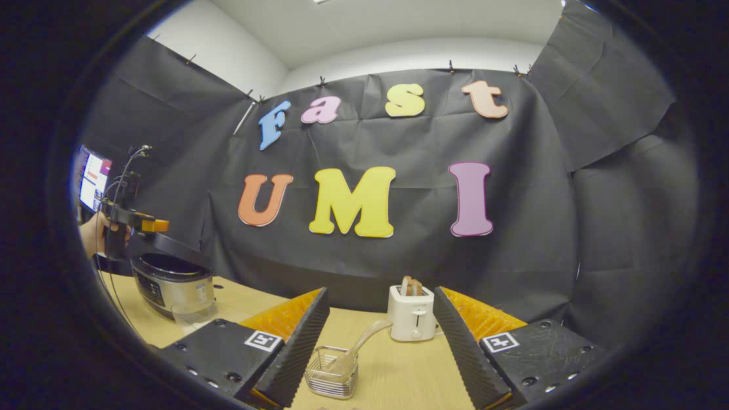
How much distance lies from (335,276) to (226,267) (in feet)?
2.276

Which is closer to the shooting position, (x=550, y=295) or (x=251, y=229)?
(x=550, y=295)

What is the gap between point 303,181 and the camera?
96.5cm

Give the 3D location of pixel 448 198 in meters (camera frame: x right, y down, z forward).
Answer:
(0.297, -0.029, 0.719)

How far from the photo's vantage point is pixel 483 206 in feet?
2.185

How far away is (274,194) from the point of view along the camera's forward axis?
999 millimetres

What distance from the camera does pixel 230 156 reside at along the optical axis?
1.244 metres

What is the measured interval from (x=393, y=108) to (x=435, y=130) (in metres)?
0.257

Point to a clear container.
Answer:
[192, 310]

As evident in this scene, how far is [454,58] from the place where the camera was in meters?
1.499

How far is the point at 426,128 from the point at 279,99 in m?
1.156

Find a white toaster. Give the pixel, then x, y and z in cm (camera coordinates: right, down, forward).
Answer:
[412,312], at (11.2, 29.5, 45.3)

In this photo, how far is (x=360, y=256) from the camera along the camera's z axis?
0.772 meters

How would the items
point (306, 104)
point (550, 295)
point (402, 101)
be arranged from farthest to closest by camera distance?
1. point (306, 104)
2. point (402, 101)
3. point (550, 295)

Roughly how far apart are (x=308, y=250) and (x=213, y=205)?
2.631 feet

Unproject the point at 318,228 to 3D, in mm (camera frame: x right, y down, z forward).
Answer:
(-187, 106, 860)

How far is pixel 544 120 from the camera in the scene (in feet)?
1.998

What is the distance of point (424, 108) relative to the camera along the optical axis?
2.853 ft

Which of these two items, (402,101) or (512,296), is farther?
(402,101)

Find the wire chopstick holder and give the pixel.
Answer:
[332,371]

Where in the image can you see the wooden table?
(409, 376)
